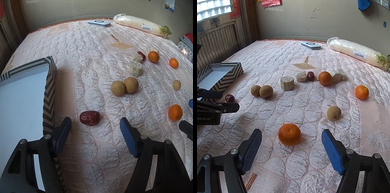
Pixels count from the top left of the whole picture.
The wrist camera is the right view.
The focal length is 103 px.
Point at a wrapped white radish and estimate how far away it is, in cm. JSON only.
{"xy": [356, 53], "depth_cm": 31.7}
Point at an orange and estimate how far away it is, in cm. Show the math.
Location: (289, 133)
Opposite edges: (278, 134), (301, 134)
Size in pixels = 301 - 278 = 23 px
Real size: about 3.1 cm
Depth = focal length * real size / size in pixels = 103 * 3.1 / 23 = 13.9 cm
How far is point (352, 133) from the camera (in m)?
0.143
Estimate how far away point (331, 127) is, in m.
0.156
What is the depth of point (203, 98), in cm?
16.7
